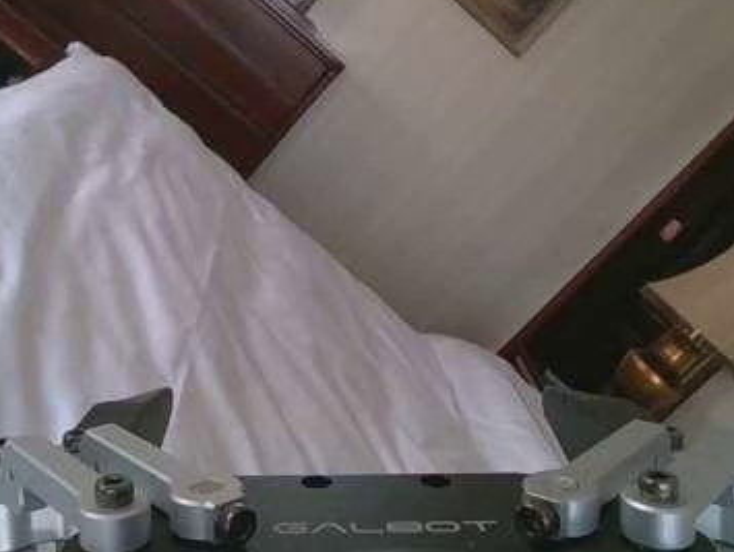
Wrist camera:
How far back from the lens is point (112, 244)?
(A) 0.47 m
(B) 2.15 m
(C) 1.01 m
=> C
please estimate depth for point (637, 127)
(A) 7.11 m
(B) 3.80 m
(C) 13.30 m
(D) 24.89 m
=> B
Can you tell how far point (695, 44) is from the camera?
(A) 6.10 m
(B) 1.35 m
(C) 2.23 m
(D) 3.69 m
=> D
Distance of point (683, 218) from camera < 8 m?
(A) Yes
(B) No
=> A
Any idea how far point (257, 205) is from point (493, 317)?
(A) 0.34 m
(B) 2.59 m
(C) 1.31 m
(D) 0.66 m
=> B
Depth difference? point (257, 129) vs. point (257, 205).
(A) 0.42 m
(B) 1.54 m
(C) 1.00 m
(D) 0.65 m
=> B
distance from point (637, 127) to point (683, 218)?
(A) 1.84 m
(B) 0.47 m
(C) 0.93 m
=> B
